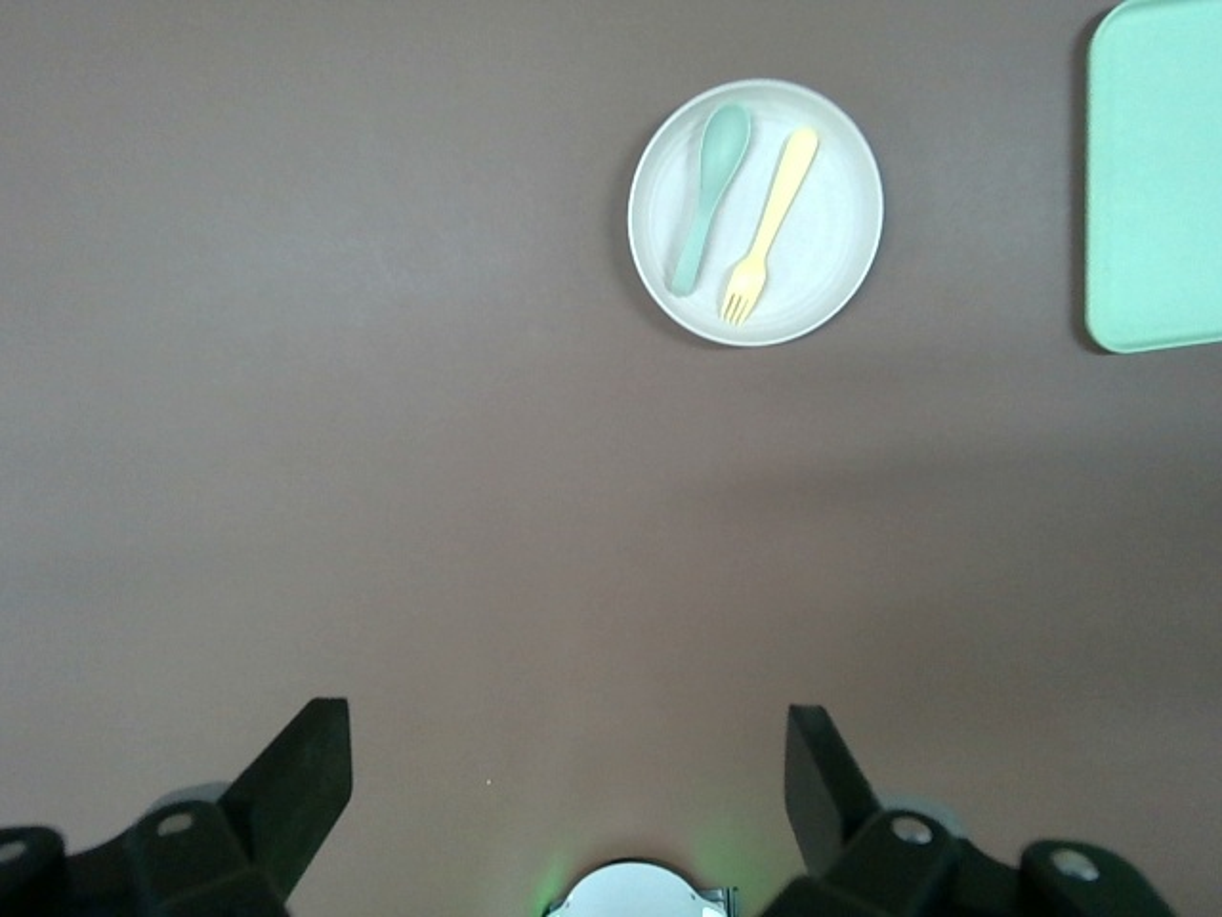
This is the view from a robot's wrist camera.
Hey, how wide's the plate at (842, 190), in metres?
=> The plate at (842, 190): about 0.201 metres.
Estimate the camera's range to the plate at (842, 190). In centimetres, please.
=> 59.1 centimetres, roughly.
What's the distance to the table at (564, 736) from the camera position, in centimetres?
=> Around 70.0 centimetres.
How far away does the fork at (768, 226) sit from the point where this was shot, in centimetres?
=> Around 59.5 centimetres.
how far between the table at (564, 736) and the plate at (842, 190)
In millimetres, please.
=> roughly 542 millimetres
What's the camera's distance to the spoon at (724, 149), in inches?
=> The depth is 22.6 inches.
